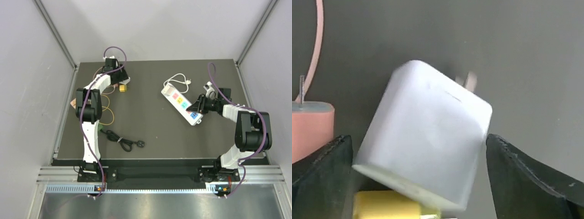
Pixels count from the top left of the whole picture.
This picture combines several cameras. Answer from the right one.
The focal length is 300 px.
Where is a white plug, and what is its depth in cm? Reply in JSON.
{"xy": [424, 142], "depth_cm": 13.2}
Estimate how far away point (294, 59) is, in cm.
15.0
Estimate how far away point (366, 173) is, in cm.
13.5
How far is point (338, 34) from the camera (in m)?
0.156
